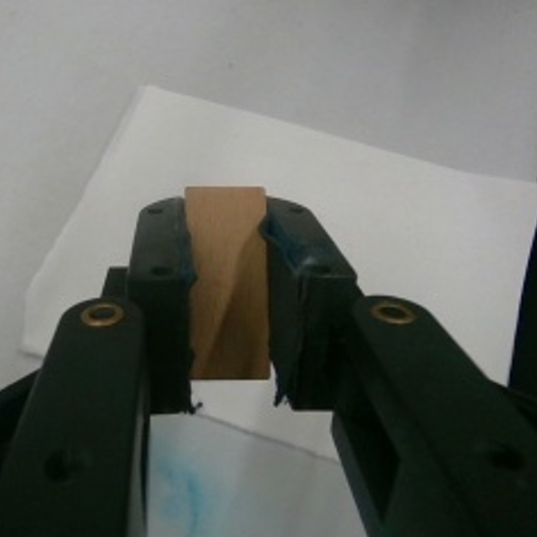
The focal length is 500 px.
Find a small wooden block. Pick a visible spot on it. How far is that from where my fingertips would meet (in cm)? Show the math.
Where the fingertips would meet: pixel (217, 251), depth: about 10.8 cm
Small wooden block: pixel (228, 278), depth: about 10.0 cm
Forward = object depth - fingertip depth = 10.0 - 10.8 = -0.8 cm
Right of the fingertips: about 0.2 cm
Down from the fingertips: about 0.6 cm
Total distance = sqrt(forward^2 + right^2 + down^2) = sqrt((-0.8)^2 + 0.2^2 + 0.6^2) = 1.0 cm
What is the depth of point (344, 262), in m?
0.08
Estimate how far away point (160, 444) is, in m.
0.15
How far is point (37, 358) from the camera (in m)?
0.16
